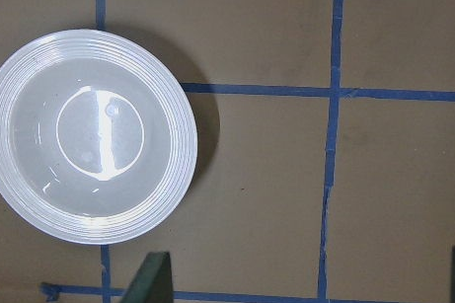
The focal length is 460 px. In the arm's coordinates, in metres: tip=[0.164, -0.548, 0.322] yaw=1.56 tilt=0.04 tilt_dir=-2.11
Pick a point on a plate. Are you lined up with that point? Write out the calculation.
Plate: at (89, 137)
Spot straight below the gripper: (298, 120)
Error right in the picture ≈ -0.224 m
Error up in the picture ≈ -0.013 m
Picture right, in the arm's axes = (cos(yaw), sin(yaw)) = (cos(1.56), sin(1.56)) = (0.011, 1.000)
Picture up, in the arm's axes = (-sin(yaw), cos(yaw)) = (-1.000, 0.011)
Move = error right × picture right + error up × picture up = -0.224 × (0.011, 1.000) + (-0.013) × (-1.000, 0.011) = (0.011, -0.224) m
Target = tip + move = (0.164, -0.548) + (0.011, -0.224) = (0.175, -0.772) m
Length of the move = √(0.011² + (-0.224)²) = 0.224 m
Lined up (within 0.02 m)? 0.224 ≥ 0.02, so no
